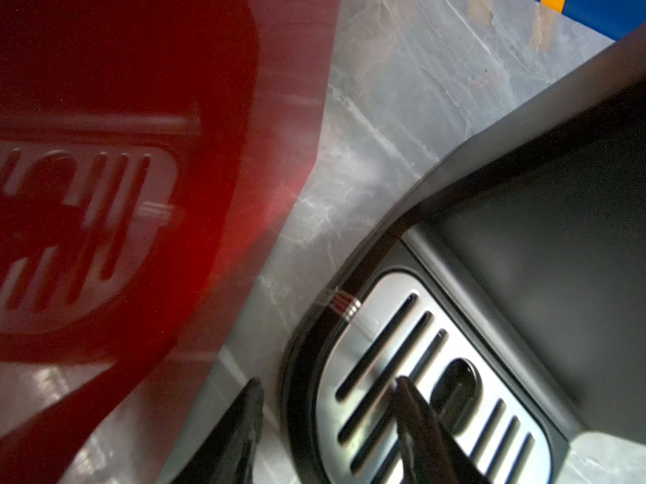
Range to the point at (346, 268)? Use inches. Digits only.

4.8

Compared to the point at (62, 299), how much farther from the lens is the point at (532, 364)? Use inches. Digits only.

0.8

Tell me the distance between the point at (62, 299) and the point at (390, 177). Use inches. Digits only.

5.7

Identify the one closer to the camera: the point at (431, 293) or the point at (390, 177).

point at (431, 293)

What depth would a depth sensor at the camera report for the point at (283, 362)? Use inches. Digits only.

4.5

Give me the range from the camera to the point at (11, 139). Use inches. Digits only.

4.0

